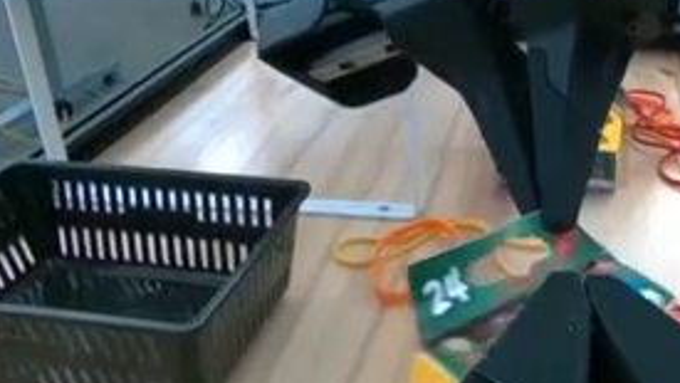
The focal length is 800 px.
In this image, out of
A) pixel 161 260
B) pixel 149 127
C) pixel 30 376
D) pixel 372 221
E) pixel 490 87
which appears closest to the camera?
pixel 490 87

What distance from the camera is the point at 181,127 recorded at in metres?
0.595

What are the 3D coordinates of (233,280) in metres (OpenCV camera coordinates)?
(-0.038, 0.034, 0.319)

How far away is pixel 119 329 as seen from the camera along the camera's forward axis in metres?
0.303

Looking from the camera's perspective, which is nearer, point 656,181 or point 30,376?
point 30,376

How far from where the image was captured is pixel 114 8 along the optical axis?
9.761 feet

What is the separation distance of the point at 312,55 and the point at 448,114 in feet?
0.988

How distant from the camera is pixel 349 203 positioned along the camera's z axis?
469mm

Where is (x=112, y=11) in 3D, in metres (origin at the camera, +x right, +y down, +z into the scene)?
(-0.759, -0.624, 2.968)

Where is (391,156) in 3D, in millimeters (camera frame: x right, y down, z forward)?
(35, -22, 523)

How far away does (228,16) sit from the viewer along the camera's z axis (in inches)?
29.96

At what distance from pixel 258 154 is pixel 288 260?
17.5 cm

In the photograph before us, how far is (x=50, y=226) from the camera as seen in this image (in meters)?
0.434

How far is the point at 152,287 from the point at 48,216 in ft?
0.214

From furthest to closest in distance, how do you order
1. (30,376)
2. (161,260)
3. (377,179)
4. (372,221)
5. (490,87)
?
(377,179) → (372,221) → (161,260) → (30,376) → (490,87)

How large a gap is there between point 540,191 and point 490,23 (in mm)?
57

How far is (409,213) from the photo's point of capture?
1.485ft

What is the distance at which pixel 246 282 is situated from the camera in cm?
32.9

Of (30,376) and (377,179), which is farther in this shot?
(377,179)

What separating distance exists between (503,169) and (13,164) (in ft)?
0.916

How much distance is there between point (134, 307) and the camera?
403 millimetres
